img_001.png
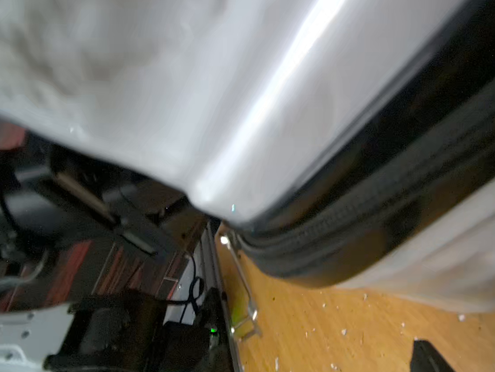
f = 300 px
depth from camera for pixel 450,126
5.1 centimeters
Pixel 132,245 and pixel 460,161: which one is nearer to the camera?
pixel 460,161
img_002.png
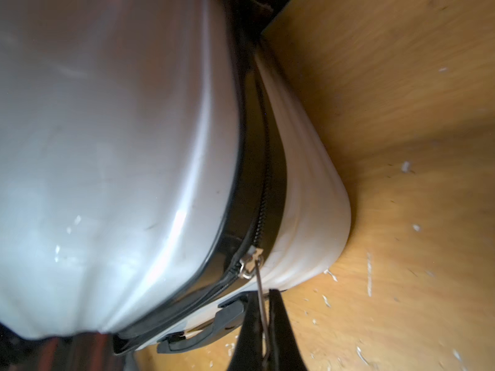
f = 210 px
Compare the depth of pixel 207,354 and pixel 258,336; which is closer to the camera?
pixel 258,336
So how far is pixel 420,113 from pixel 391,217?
8.1 centimeters
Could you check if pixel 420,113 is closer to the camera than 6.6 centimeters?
no
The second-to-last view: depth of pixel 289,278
8.3 centimeters
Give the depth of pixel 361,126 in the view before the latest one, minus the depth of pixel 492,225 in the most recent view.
-6.2 centimeters
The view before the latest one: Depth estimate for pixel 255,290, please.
35.3 centimeters
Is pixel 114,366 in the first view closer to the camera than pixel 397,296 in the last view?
no
